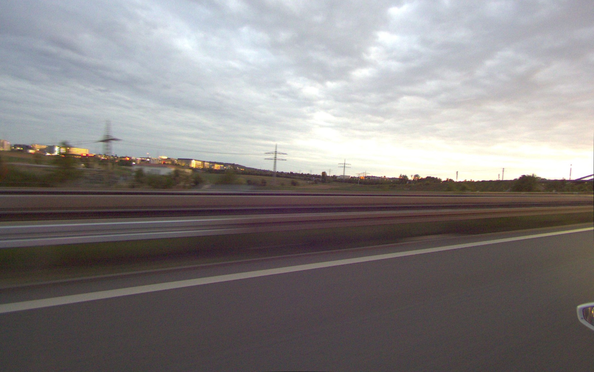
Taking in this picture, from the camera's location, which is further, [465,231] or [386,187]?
[386,187]

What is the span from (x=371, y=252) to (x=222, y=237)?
3.35m

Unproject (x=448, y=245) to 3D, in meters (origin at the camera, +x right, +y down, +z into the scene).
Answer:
(3.91, 1.45, 8.00)

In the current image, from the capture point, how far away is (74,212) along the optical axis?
7.28m

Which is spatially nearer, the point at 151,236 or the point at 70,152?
the point at 151,236

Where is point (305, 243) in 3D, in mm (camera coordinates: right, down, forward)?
(157, 1269, 7252)

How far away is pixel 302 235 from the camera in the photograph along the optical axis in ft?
25.1

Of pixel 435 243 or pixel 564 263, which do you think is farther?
pixel 435 243

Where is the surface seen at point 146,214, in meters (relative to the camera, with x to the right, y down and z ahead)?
(-4.04, 0.66, 8.08)

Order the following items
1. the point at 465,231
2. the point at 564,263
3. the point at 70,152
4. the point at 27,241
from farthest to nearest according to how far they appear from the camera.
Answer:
the point at 70,152, the point at 465,231, the point at 564,263, the point at 27,241

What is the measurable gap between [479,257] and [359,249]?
8.57 feet

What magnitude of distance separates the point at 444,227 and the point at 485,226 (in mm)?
2179

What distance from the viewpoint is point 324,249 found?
6.84 metres

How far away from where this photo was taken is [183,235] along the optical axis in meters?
5.59

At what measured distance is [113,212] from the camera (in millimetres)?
7705

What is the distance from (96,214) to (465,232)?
10731mm

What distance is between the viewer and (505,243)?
28.6 feet

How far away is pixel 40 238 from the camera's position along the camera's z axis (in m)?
4.60

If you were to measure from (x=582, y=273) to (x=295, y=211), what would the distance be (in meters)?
7.17

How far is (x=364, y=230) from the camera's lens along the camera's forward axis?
9705mm

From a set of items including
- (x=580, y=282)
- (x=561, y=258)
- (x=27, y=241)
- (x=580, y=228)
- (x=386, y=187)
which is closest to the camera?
(x=27, y=241)

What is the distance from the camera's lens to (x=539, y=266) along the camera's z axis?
6.05 meters

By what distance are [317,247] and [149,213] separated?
4598 millimetres
